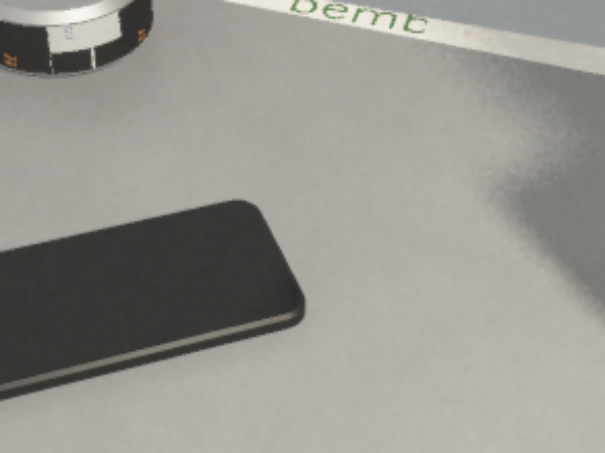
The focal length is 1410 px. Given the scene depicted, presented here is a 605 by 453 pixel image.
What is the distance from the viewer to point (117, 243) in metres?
0.536

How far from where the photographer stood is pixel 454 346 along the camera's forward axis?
0.512m

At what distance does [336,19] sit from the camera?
66.7 centimetres

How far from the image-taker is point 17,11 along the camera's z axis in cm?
60.4

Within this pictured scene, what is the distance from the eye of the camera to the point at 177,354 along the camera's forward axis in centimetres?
50.2

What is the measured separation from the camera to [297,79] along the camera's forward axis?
0.629 m

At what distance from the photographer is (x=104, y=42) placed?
2.027ft
